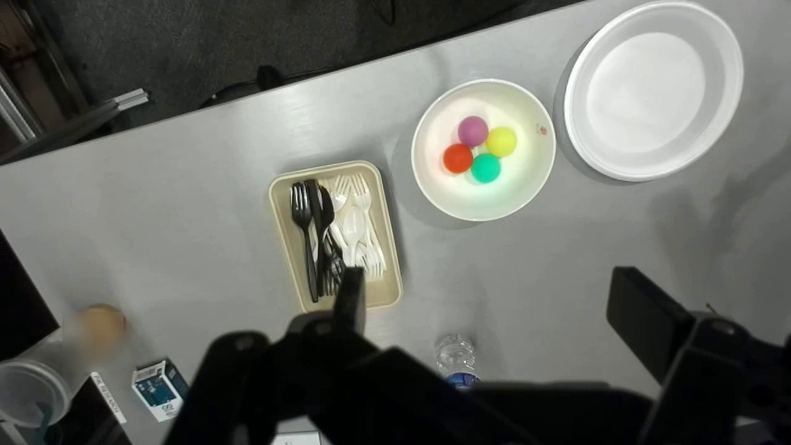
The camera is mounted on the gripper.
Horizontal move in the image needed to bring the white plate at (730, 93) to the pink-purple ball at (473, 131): left.
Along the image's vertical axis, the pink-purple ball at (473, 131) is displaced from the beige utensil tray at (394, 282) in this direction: up.
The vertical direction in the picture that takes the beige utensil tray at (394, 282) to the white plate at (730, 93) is up.
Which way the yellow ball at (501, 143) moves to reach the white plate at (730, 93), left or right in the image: right.
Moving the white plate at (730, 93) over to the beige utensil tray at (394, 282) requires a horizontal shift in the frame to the left.
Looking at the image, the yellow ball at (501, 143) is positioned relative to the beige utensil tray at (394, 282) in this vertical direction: up.
